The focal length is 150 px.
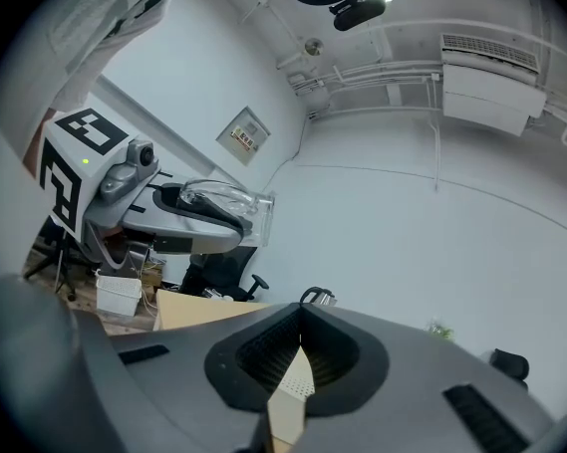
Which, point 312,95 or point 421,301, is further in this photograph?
point 312,95

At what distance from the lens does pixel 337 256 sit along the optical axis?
1.084 metres

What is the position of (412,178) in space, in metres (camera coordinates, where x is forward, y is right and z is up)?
(0.930, 1.012, 0.396)

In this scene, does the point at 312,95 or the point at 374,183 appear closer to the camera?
the point at 374,183

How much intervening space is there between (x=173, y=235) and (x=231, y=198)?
5.7 cm

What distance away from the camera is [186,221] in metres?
0.109

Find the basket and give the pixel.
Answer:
(292, 380)

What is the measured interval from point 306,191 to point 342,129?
0.952 m

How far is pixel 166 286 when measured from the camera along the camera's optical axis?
1.267m

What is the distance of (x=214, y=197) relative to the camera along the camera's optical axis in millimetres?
129

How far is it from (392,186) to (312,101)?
1.620m

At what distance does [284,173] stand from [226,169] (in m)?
0.735

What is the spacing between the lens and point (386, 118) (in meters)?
1.262

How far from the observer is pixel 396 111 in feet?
3.815

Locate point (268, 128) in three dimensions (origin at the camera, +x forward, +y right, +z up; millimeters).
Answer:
(1629, -194, 1161)

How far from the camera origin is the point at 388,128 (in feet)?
3.969

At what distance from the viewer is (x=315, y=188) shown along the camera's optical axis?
150.2 centimetres

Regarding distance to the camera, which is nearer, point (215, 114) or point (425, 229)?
point (425, 229)
